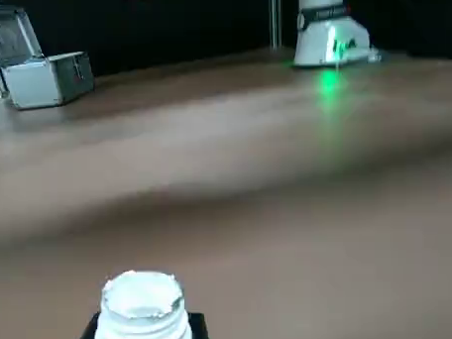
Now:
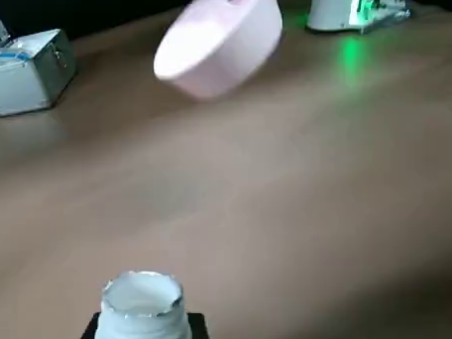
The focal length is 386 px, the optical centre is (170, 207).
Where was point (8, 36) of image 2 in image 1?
[41, 54]
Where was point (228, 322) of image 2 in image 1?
[144, 192]
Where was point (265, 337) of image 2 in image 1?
[169, 198]
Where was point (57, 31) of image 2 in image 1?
[81, 52]
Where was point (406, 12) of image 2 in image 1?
[378, 57]
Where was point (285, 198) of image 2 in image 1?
[226, 139]
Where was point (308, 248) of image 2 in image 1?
[230, 159]
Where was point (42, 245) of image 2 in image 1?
[17, 163]
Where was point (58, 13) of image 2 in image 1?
[91, 52]
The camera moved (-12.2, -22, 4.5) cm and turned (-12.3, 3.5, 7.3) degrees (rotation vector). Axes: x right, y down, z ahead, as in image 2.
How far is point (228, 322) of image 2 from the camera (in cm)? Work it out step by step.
Same point in image 1: (144, 192)
Lens distortion: small
Without the rotation = (144, 192) rotated by (12.3, -3.5, -7.3) degrees = (112, 112)
Parallax in y = 112 - 322 = -210 px
Pixels from centre = 112 - 207 = -95 px
Depth = (focal length × move down - pixels from centre × move ahead) / parallax = (386 × (-22) - (-95) × 4.5) / (-210) = (-8492 - (-427.5)) / (-210) = -8064.5 / (-210) = 38.4 cm
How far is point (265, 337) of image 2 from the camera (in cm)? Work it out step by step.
Same point in image 1: (169, 198)
Lens distortion: small
Without the rotation = (169, 198) rotated by (12.3, -3.5, -7.3) degrees = (138, 115)
Parallax in y = 115 - 337 = -222 px
Pixels from centre = 115 - 207 = -92 px
Depth = (focal length × move down - pixels from centre × move ahead) / parallax = (386 × (-22) - (-92) × 4.5) / (-222) = (-8492 - (-414)) / (-222) = -8078 / (-222) = 36.4 cm
